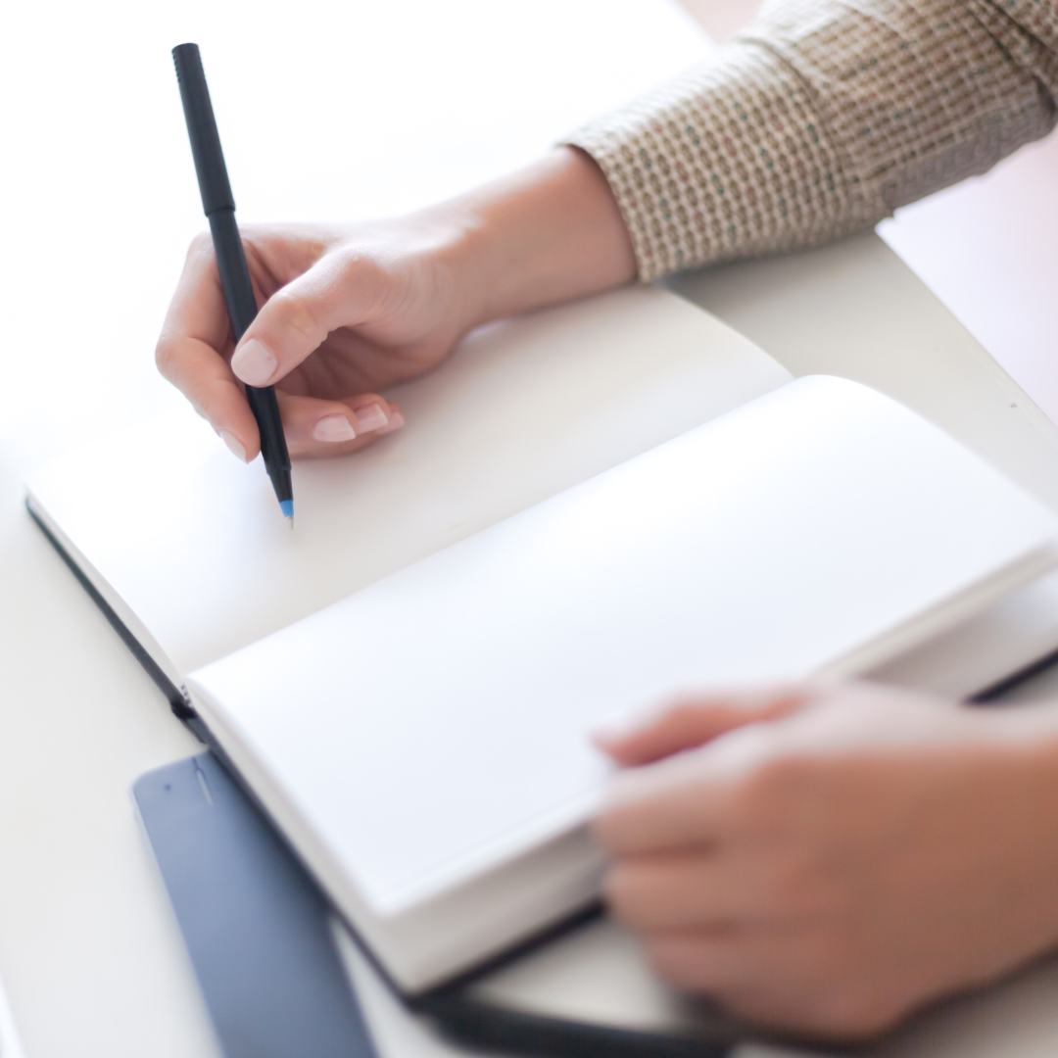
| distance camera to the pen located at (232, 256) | 0.407 m. |
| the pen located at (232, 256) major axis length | 0.130 m. |
